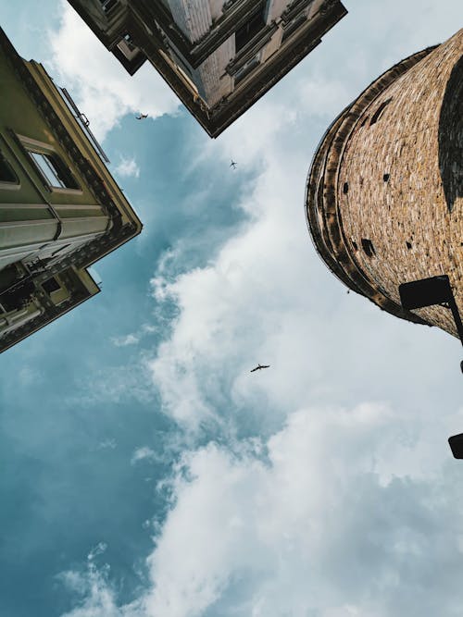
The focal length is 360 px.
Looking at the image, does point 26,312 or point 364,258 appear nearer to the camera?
point 364,258

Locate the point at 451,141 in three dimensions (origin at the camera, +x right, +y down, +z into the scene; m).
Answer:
(4.39, -3.33, 7.18)

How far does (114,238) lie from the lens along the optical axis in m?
17.2

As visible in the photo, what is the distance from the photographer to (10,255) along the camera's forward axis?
965 cm

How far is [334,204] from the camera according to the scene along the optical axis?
41.7 feet

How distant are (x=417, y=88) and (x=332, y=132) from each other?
433 centimetres

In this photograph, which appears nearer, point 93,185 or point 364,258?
point 364,258

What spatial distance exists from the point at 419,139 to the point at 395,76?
6.85 meters

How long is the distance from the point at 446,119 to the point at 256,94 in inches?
560

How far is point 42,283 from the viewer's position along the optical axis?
16.0 m

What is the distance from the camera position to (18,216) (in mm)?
9344

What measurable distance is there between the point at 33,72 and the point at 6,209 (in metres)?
8.53

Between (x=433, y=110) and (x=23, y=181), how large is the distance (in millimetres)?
10789

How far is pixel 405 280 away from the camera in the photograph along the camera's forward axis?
9859mm

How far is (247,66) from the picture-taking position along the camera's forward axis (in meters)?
16.9

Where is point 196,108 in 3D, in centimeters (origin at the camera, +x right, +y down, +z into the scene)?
(-177, -1017, 1830)

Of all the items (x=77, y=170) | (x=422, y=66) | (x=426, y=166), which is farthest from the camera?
(x=77, y=170)

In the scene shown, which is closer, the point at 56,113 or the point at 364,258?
the point at 364,258

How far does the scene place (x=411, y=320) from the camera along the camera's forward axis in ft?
46.6

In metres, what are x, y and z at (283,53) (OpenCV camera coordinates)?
(2.66, -13.01, 18.33)

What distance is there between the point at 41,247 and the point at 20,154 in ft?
9.23

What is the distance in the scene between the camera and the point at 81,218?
13.1 m

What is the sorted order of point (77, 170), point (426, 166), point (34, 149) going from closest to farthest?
point (426, 166) < point (34, 149) < point (77, 170)
